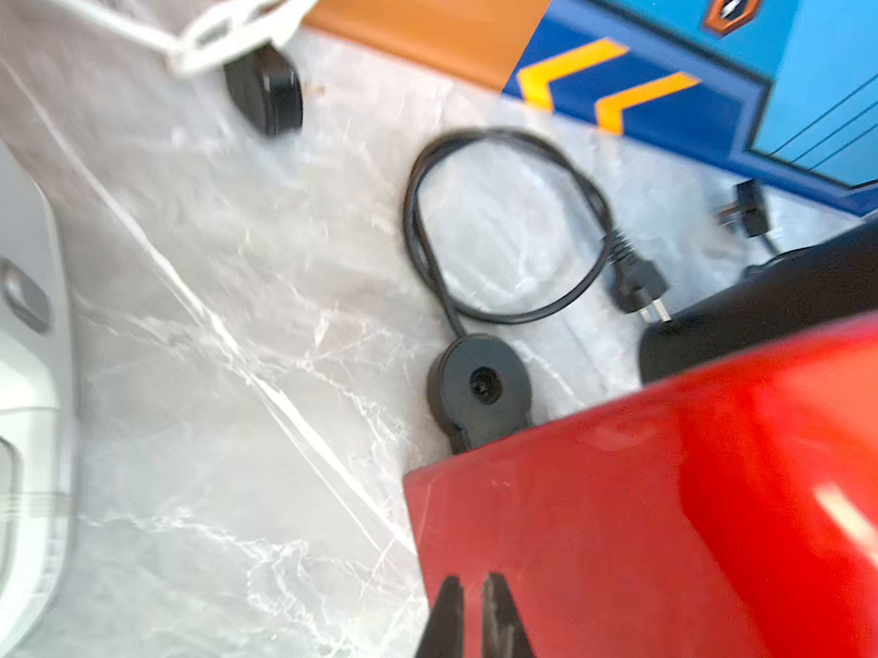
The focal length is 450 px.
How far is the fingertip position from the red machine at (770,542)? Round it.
That's about 0.06m.
